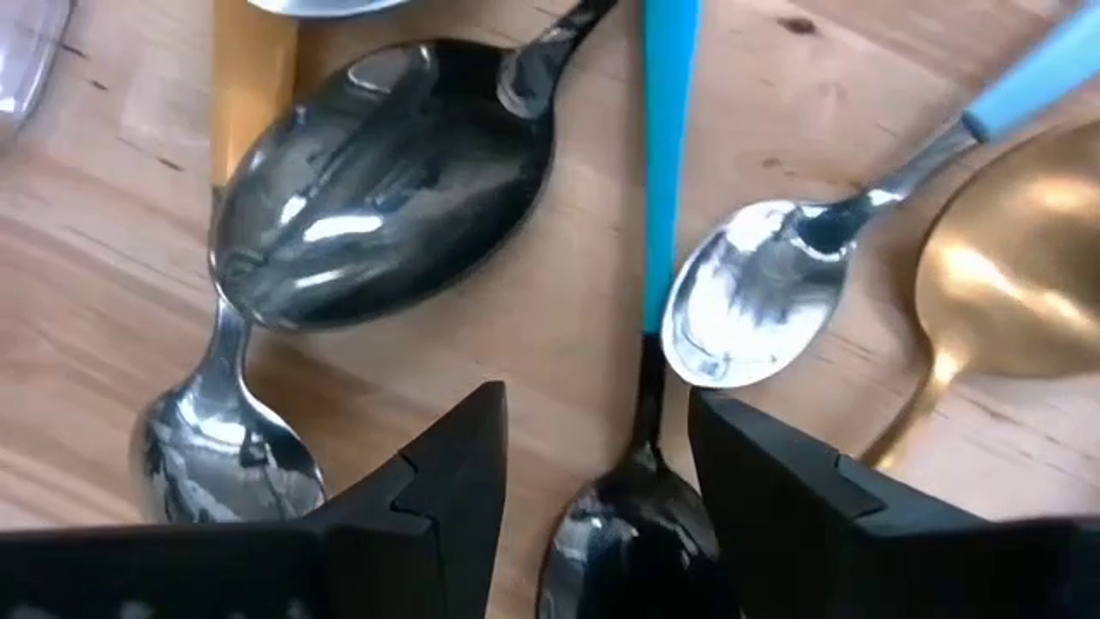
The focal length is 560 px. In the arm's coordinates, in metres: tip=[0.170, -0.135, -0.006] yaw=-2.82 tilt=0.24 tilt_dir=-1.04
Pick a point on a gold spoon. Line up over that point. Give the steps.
Gold spoon: at (1014, 274)
Where the gripper would land: (613, 391)
Error right in the picture ≈ 0.075 m
Error up in the picture ≈ 0.026 m
Picture right, in the arm's axes = (cos(yaw), sin(yaw)) = (cos(-2.82), sin(-2.82)) = (-0.949, -0.316)
Picture up, in the arm's axes = (-sin(yaw), cos(yaw)) = (0.316, -0.949)
Move = error right × picture right + error up × picture up = 0.075 × (-0.949, -0.316) + 0.026 × (0.316, -0.949) = (-0.063, -0.048) m
New position = tip + move = (0.170, -0.135) + (-0.063, -0.048) = (0.107, -0.183) m
Length of the move = √((-0.063)² + (-0.048)²) = 0.079 m
Lined up before moving (within 0.02 m)? 0.079 ≥ 0.02, so no
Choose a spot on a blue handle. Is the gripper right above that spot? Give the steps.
Blue handle: at (660, 258)
Where the gripper would land: (613, 391)
Error right in the picture ≈ 0.009 m
Error up in the picture ≈ 0.028 m
Picture right, in the arm's axes = (cos(yaw), sin(yaw)) = (cos(-2.82), sin(-2.82)) = (-0.949, -0.316)
Picture up, in the arm's axes = (-sin(yaw), cos(yaw)) = (0.316, -0.949)
Move = error right × picture right + error up × picture up = 0.009 × (-0.949, -0.316) + 0.028 × (0.316, -0.949) = (0.000, -0.029) m
New position = tip + move = (0.170, -0.135) + (0.000, -0.029) = (0.170, -0.164) m
Length of the move = √(0.000² + (-0.029)²) = 0.029 m
Lined up (within 0.02 m)? 0.029 ≥ 0.02, so no
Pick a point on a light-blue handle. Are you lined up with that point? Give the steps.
Light-blue handle: at (1038, 81)
Where the gripper would land: (613, 391)
Error right in the picture ≈ 0.077 m
Error up in the picture ≈ 0.061 m
Picture right, in the arm's axes = (cos(yaw), sin(yaw)) = (cos(-2.82), sin(-2.82)) = (-0.949, -0.316)
Picture up, in the arm's axes = (-sin(yaw), cos(yaw)) = (0.316, -0.949)
Move = error right × picture right + error up × picture up = 0.077 × (-0.949, -0.316) + 0.061 × (0.316, -0.949) = (-0.054, -0.082) m
New position = tip + move = (0.170, -0.135) + (-0.054, -0.082) = (0.116, -0.217) m
Length of the move = √((-0.054)² + (-0.082)²) = 0.098 m
Lined up (within 0.02 m)? 0.098 ≥ 0.02, so no
